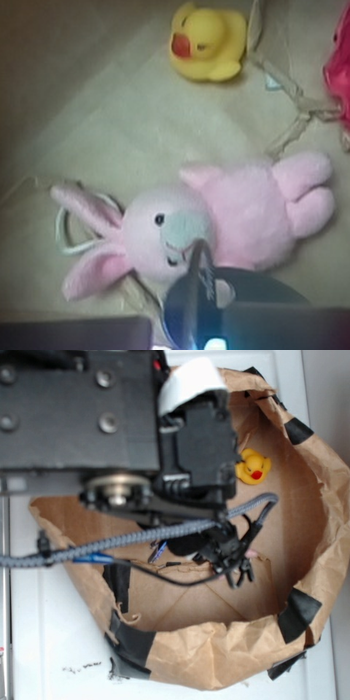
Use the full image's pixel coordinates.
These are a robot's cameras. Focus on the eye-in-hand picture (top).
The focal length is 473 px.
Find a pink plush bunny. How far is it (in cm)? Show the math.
Pixel: (222, 223)
Opposite edges: (100, 237), (333, 200)
Apparent span = sqrt((333 - 100)^2 + (237 - 200)^2) = 236 px
Real span: about 8.8 cm
Depth = focal length * real span / apparent span = 473 * 8.8 / 236 = 17.6 cm
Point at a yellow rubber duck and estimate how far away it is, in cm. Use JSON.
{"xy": [208, 43], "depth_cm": 18.0}
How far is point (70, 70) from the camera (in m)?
0.204
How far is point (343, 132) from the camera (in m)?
0.192
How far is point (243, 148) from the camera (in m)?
0.199
